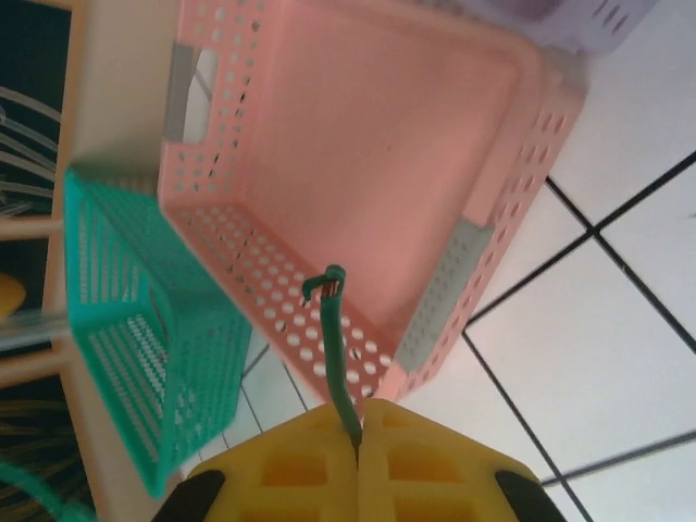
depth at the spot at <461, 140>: 25.6cm
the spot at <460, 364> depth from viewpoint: 28.1cm
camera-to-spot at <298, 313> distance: 32.1cm
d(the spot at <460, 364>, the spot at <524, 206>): 11.6cm
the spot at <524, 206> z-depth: 21.7cm
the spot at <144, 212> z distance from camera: 52.6cm
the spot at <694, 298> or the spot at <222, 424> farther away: The spot at <222, 424>
